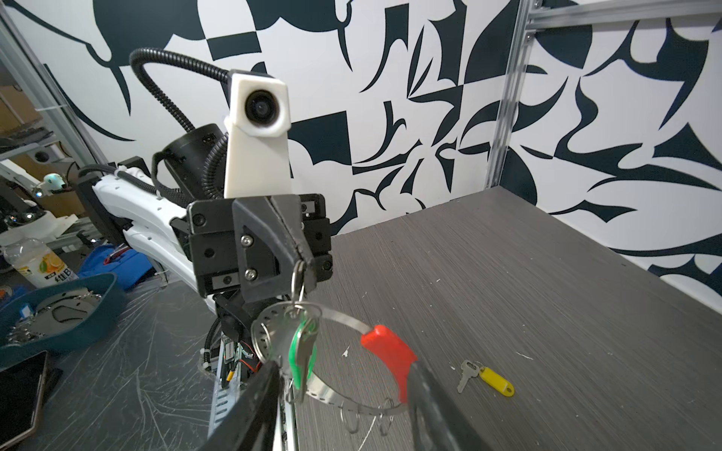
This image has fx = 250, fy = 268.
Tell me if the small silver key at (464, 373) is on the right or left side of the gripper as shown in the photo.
right
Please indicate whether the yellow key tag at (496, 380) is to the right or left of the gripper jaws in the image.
right
